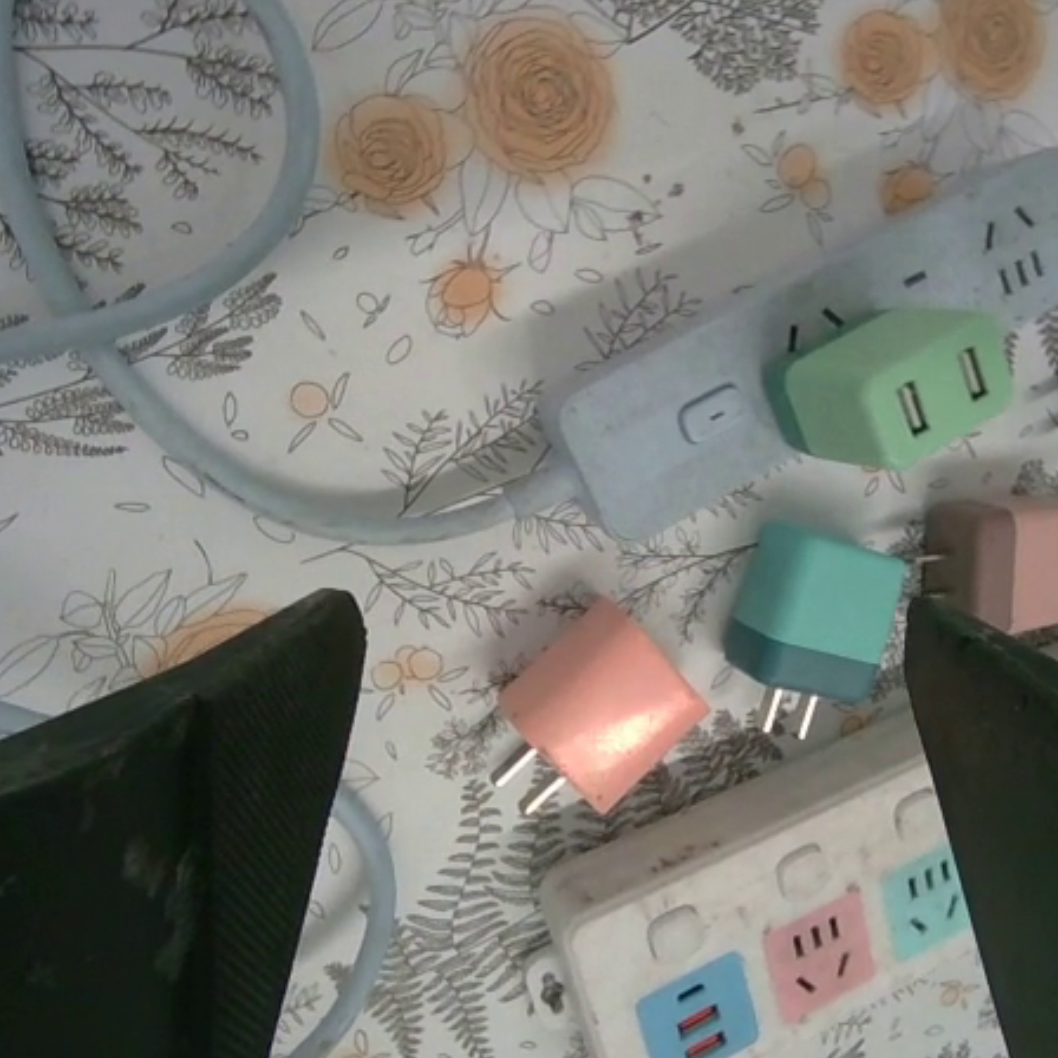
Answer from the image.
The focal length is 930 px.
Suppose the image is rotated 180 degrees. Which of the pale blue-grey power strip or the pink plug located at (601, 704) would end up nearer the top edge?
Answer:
the pink plug
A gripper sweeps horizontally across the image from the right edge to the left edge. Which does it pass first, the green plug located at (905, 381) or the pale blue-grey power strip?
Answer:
the green plug
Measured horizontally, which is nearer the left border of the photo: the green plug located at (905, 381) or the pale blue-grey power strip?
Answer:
the pale blue-grey power strip
